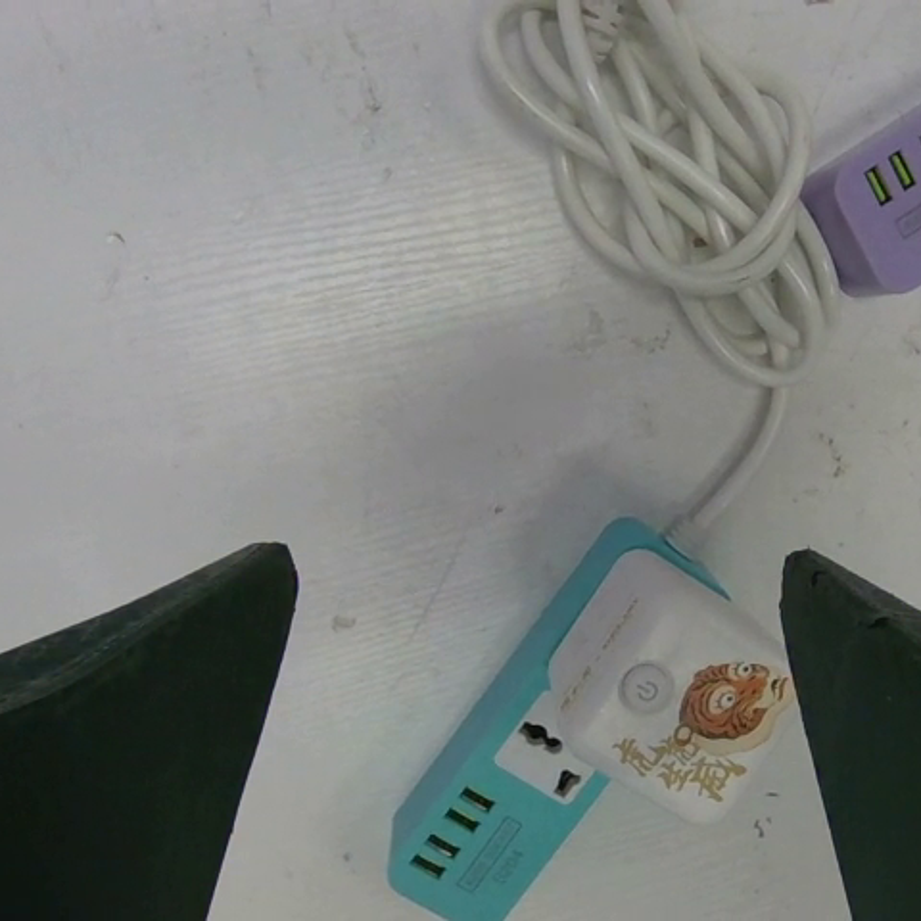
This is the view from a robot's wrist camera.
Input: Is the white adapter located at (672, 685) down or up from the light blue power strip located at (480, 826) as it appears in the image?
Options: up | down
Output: up
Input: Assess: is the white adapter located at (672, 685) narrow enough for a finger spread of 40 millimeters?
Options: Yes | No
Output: No
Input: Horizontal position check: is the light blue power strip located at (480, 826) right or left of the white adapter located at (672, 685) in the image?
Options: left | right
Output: left
